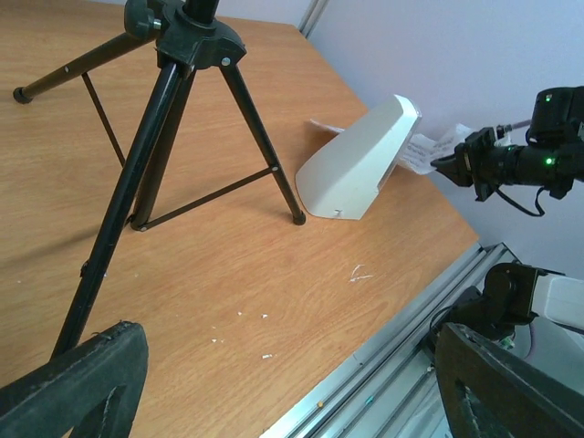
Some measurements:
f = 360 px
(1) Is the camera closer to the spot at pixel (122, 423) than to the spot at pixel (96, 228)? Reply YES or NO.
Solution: YES.
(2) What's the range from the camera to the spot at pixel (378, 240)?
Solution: 58.7 cm.
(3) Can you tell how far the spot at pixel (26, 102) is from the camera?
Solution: 42.6 cm.
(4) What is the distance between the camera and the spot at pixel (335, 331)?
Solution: 44.9 cm.
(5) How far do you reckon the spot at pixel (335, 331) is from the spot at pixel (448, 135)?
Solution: 52.6 cm.
